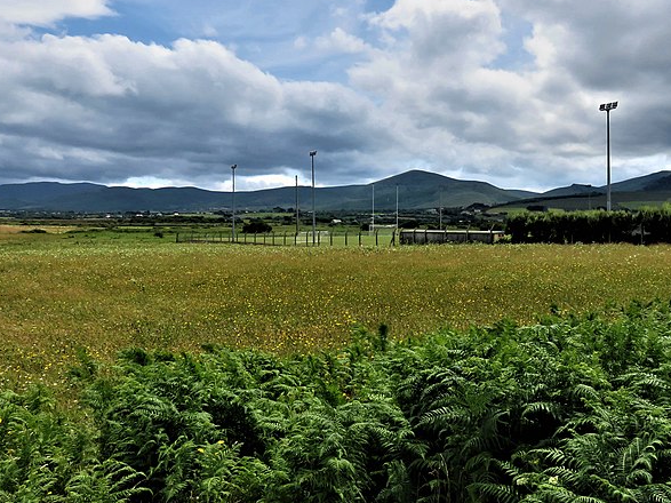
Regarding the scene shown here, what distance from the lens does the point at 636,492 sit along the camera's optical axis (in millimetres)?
3828

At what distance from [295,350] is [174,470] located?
18.8ft

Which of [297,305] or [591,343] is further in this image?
[297,305]

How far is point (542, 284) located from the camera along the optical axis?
20.2 metres

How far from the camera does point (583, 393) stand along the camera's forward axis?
5061 mm

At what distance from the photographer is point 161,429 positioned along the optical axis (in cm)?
573

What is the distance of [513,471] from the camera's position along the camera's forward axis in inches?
171

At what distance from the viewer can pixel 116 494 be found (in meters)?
4.85

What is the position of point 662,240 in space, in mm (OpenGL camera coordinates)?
(31278, 1030, -50850)

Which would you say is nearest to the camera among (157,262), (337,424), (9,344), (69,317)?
(337,424)

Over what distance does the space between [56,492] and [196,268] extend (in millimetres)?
24250

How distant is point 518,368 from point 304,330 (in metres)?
8.03

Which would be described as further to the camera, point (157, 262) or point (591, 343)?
point (157, 262)

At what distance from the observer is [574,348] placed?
20.6ft

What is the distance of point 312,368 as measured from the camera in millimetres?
7564

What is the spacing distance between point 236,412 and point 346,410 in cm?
150

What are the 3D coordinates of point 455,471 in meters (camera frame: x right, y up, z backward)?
(1.12, -2.04, -5.17)

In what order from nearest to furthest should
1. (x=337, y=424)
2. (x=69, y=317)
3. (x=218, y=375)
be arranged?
(x=337, y=424) < (x=218, y=375) < (x=69, y=317)

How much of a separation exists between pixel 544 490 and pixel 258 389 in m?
3.50

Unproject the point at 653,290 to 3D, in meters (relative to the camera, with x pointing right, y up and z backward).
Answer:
(10.79, -1.34, -18.16)

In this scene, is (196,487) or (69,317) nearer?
(196,487)

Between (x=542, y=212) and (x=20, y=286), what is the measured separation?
54152mm

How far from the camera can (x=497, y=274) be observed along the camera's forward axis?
76.3 ft
